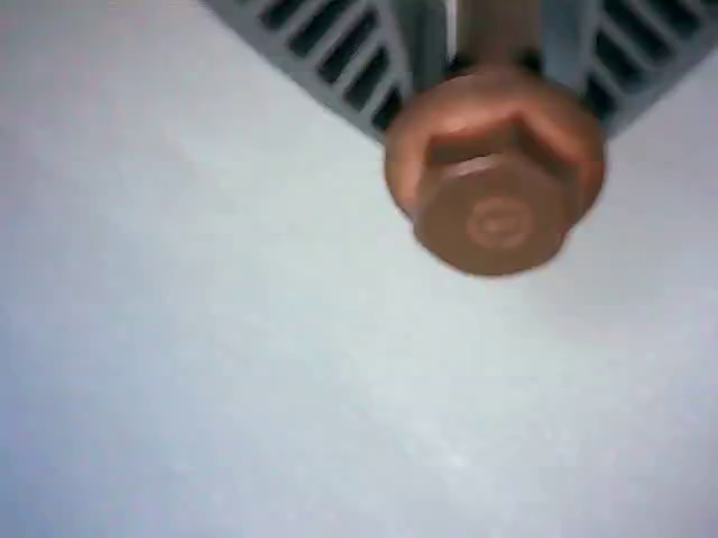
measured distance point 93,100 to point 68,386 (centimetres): 9
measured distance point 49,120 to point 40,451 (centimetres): 12
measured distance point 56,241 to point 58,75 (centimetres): 5
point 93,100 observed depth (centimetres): 13
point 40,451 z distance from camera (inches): 7
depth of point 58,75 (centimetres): 13
